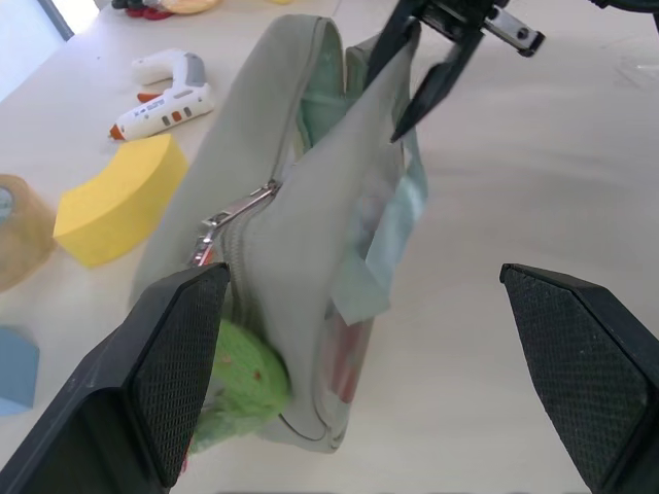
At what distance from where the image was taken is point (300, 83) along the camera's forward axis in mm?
203

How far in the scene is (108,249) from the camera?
340 mm

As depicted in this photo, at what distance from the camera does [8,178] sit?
0.359m

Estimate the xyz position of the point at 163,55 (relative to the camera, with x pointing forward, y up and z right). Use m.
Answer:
(0.479, 0.231, -0.198)

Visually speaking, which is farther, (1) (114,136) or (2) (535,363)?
(1) (114,136)

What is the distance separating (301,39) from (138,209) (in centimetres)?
20.8

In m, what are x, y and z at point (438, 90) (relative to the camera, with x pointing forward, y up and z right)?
(0.233, 0.092, 0.062)

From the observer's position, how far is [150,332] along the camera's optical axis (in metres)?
0.065

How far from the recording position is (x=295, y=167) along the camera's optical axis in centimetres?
16.6

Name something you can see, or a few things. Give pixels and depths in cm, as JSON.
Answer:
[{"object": "green plush keychain", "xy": [235, 382], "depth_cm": 12.7}]

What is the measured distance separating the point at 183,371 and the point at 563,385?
0.072 m

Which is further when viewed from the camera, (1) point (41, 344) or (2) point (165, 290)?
(1) point (41, 344)

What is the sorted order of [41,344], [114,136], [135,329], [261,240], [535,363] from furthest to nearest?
[114,136] → [41,344] → [261,240] → [535,363] → [135,329]

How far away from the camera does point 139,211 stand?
0.339 m

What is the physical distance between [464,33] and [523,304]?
0.629ft

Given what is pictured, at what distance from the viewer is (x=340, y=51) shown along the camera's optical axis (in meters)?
0.235

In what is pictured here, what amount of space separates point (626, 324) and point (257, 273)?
0.095m

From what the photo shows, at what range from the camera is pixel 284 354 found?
136 mm
